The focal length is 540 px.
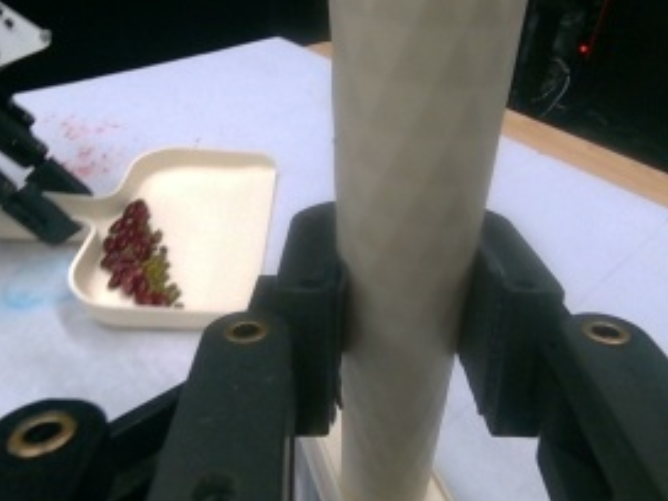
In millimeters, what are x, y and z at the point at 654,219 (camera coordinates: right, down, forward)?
(244, -23, 394)

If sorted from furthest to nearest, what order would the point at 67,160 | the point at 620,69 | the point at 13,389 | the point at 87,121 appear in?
the point at 620,69 > the point at 87,121 > the point at 67,160 > the point at 13,389

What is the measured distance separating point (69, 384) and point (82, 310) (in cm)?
5.2

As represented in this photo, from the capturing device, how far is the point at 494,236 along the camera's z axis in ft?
0.292

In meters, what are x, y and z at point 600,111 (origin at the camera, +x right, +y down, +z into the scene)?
(0.967, -0.504, 1.880)

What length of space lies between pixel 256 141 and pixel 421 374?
0.405 m

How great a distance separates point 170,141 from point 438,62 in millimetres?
438

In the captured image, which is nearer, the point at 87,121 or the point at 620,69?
the point at 87,121

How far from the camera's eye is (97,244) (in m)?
0.337

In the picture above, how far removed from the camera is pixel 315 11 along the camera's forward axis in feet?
5.241

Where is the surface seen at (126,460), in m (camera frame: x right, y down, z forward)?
(-0.025, 0.026, 0.067)

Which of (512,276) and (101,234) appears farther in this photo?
(101,234)

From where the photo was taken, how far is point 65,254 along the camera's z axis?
0.344m

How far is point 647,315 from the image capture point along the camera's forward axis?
31.5 cm

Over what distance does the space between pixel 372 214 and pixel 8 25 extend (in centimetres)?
29.5

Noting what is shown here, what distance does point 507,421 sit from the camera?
81 mm

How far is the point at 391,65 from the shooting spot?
0.064 meters

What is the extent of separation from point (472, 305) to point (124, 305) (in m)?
0.239

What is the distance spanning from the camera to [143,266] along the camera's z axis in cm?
32.9

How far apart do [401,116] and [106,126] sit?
1.569ft

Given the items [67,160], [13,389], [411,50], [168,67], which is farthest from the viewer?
[168,67]

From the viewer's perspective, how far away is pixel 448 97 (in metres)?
0.065

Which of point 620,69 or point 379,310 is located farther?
point 620,69
